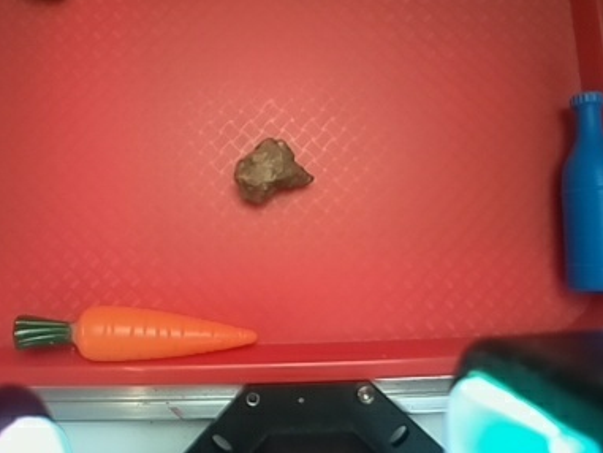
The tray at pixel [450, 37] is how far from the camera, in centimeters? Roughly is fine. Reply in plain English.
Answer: Depth: 33 centimetres.
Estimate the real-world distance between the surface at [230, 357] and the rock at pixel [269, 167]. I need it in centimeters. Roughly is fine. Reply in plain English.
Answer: Best guess: 11 centimetres.
